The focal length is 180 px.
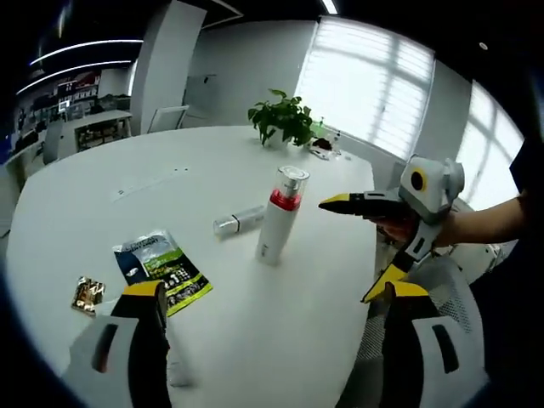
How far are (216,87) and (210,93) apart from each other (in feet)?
0.543

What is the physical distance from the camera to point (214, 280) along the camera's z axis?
0.246 meters

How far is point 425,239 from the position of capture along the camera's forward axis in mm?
151

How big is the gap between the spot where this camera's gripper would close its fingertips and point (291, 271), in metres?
0.191

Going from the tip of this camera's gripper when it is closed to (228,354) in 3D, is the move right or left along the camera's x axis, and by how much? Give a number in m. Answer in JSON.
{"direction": "left", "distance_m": 0.056}

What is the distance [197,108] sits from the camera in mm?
2929

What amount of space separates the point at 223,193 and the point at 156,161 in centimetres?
30.8

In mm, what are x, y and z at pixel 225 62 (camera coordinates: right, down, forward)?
(-888, -2483, 2355)

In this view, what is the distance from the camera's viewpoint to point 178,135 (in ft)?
2.769

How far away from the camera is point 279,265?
12.05 inches

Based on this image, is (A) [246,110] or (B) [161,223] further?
(A) [246,110]

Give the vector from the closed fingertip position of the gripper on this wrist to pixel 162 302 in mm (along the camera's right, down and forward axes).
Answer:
(-66, 10, -43)

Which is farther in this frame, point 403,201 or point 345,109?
point 345,109

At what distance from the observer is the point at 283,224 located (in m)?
0.253

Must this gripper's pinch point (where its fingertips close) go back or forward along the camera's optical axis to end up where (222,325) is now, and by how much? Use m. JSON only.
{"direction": "forward", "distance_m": 0.063}

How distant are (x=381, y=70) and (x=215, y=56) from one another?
9.243 feet

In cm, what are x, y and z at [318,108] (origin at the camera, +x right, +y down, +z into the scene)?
(57.8, -129.9, 216.8)

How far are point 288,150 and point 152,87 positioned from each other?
2357 mm

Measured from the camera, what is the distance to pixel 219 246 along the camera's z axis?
0.305 meters

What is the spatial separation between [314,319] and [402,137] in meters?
2.443

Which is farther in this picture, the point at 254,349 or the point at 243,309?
the point at 243,309

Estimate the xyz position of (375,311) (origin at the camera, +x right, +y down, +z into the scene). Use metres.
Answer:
(0.186, 0.203, 0.254)

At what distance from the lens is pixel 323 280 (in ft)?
0.975

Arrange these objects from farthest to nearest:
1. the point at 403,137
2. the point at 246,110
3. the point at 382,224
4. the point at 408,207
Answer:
the point at 246,110, the point at 403,137, the point at 382,224, the point at 408,207

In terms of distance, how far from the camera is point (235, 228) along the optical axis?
0.340 m

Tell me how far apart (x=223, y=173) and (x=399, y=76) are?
2.525 m

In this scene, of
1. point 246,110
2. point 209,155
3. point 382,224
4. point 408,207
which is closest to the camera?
point 408,207
